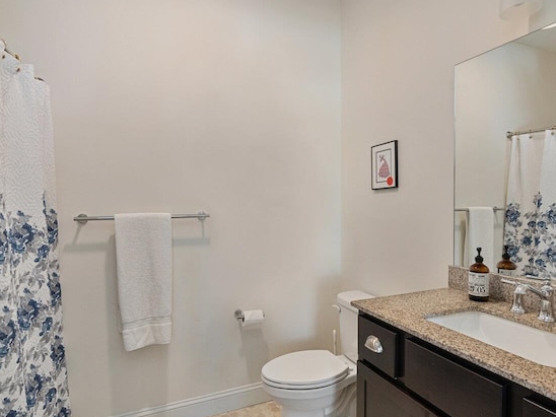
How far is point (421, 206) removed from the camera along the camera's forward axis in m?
1.61

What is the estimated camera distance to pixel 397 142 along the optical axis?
1.75 m

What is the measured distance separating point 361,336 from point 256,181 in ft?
3.85

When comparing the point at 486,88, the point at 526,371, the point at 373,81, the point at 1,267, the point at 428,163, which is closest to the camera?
the point at 526,371

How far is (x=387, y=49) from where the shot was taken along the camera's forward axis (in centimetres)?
183

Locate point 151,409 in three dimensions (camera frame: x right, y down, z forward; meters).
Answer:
(-0.72, 1.15, 1.85)

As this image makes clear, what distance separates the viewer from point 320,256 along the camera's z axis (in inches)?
88.2

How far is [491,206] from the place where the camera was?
130cm

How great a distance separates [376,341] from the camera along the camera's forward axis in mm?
1120

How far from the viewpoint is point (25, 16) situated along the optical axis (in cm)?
164

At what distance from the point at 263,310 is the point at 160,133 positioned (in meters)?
1.26

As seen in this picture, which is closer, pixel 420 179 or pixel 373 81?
pixel 420 179

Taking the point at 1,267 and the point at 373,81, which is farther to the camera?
the point at 373,81

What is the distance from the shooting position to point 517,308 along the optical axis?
108 cm

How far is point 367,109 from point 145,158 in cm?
136

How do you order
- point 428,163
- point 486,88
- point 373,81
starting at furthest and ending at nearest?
point 373,81 → point 428,163 → point 486,88

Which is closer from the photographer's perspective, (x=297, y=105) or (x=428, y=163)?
(x=428, y=163)

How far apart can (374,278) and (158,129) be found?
5.06ft

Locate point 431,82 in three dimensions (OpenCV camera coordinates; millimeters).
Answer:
(757, -618, 1552)

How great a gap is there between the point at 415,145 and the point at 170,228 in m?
1.40

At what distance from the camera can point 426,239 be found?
1.57 metres

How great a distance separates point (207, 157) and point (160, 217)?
45 cm

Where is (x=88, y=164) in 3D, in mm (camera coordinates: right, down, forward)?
(-998, -230, 1741)
